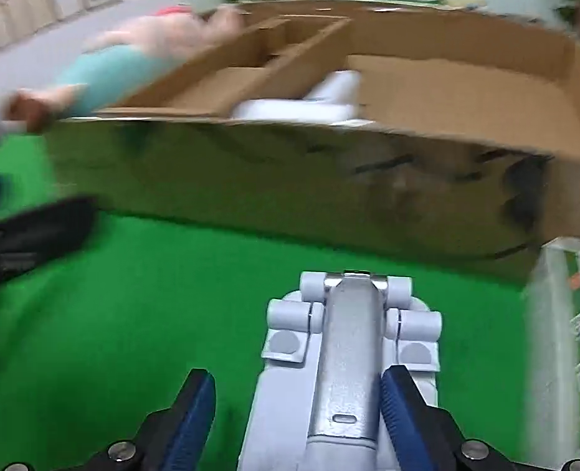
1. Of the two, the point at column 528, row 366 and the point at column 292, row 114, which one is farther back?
point at column 292, row 114
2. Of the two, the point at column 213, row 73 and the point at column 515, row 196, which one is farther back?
point at column 213, row 73
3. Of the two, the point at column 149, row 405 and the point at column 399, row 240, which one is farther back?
point at column 399, row 240
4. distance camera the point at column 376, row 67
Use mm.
400
